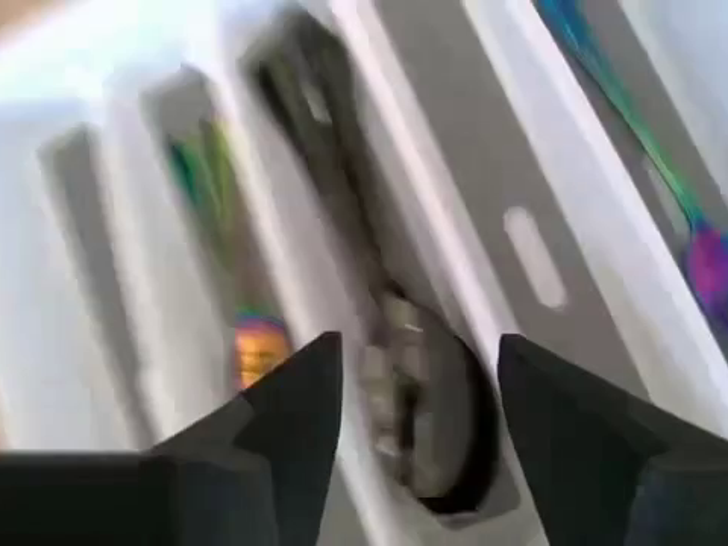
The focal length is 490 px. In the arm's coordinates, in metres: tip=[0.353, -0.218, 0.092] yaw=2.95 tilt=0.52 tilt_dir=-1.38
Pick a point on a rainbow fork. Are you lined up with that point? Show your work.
Rainbow fork: pixel (722, 266)
Going straight down, the gripper lands at: (449, 343)
Gap right in the picture ~ 0.096 m
Gap up in the picture ~ 0.029 m
Picture right, in the arm's axes = (cos(yaw), sin(yaw)) = (cos(2.95), sin(2.95)) = (-0.982, 0.190)
Picture up, in the arm's axes = (-sin(yaw), cos(yaw)) = (-0.190, -0.982)
Move = gap right * picture right + gap up * picture up = 0.096 * (-0.982, 0.190) + 0.029 * (-0.190, -0.982) = (-0.100, -0.010) m
Target = tip + move = (0.353, -0.218) + (-0.100, -0.010) = (0.253, -0.228) m
Length of the move = sqrt((-0.100)**2 + (-0.010)**2) = 0.100 m
Lined up (within 0.02 m)? 0.100 >= 0.02, so no
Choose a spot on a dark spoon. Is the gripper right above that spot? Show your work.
Dark spoon: pixel (411, 402)
Going straight down, the gripper lands at: (449, 343)
Gap right in the picture ~ -0.013 m
Gap up in the picture ~ -0.021 m
Picture right, in the arm's axes = (cos(yaw), sin(yaw)) = (cos(2.95), sin(2.95)) = (-0.982, 0.190)
Picture up, in the arm's axes = (-sin(yaw), cos(yaw)) = (-0.190, -0.982)
Move = gap right * picture right + gap up * picture up = -0.013 * (-0.982, 0.190) + (-0.021) * (-0.190, -0.982) = (0.017, 0.018) m
Target = tip + move = (0.353, -0.218) + (0.017, 0.018) = (0.370, -0.200) m
Length of the move = sqrt(0.017**2 + 0.018**2) = 0.025 m
Lined up (within 0.02 m)? 0.025 >= 0.02, so no
